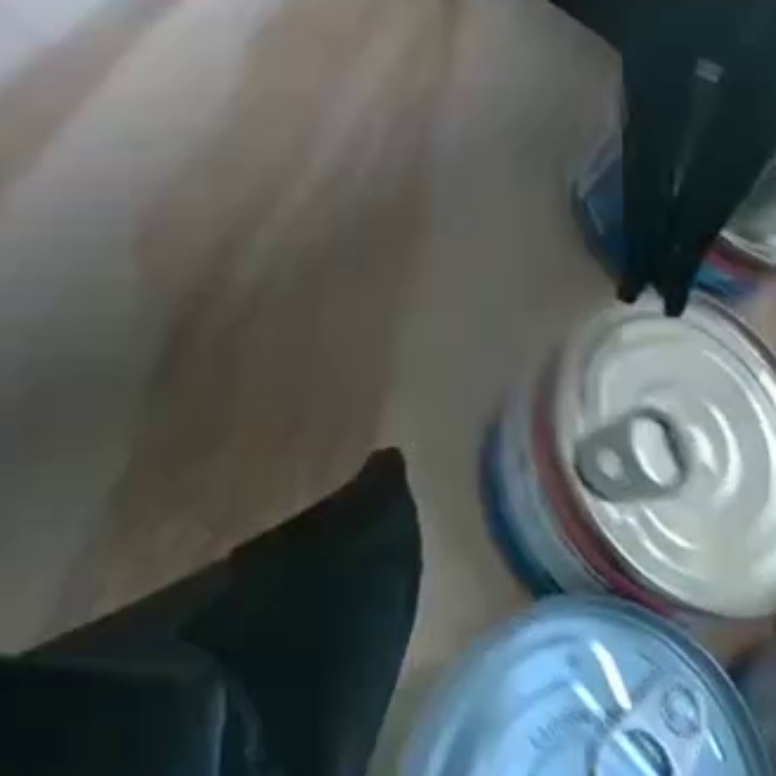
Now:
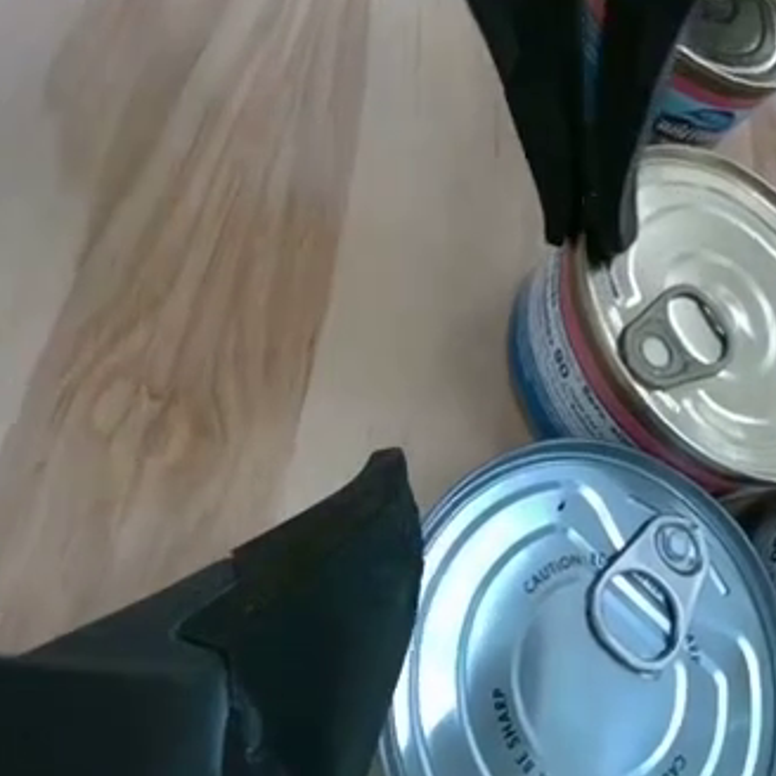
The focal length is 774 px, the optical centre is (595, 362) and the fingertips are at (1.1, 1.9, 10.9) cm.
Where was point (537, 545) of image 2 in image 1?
[546, 700]
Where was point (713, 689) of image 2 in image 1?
out of view
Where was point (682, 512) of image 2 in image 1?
[683, 671]
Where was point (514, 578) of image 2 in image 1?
[523, 732]
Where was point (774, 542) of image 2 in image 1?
[763, 705]
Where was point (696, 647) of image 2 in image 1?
out of view
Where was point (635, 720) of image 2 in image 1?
out of view
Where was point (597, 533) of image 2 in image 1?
[604, 690]
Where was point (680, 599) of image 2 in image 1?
[676, 762]
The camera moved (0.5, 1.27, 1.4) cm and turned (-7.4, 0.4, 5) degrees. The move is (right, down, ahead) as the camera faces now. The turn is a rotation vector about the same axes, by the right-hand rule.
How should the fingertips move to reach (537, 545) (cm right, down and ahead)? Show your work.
Match in image 1: (546, 700)
Lens distortion: small
With the camera's turn undone = (546, 700) rotated by (7.4, -0.4, -5) degrees = (567, 590)
Parallax in y = 590 - 545 = 45 px
Pixels from centre = 590 - 362 = 228 px
Depth = (focal length · move down - pixels from centre · move ahead) / parallax = (774 · 1.27 - 228 · 1.4) / 45 = (982.98 - 319.2) / 45 = 663.78 / 45 = 14.8 cm
Right of the camera = (x - centre x) · depth / focal length = (537 - 595) · 14.8 / 774 = -1.1 cm
Down from the camera = (y - centre y) · depth / focal length = (545 - 362) · 14.8 / 774 = 3.5 cm
From the fingertips = (right, down, depth) - fingertips = (-1.1, 3.5, 14.8) - (1.1, 1.9, 10.9) = (-2.2, 1.6, 3.9) cm
Between the fingers? no
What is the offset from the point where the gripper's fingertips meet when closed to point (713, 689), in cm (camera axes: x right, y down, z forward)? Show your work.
Match in image 1: out of view, so can't triangulate
Depth by eye ≈ 14.5 cm
Right of the camera = (x - centre x) · depth / focal length = (713 - 595) · 14.5 / 774 = 2.2 cm
Down from the camera = (y - centre y) · depth / focal length = (689 - 362) · 14.5 / 774 = 6.1 cm
From the fingertips = (right, down, depth) - fingertips = (2.2, 6.1, 14.5) - (1.1, 1.9, 10.9) = (1.1, 4.2, 3.6) cm
Between the fingers? no
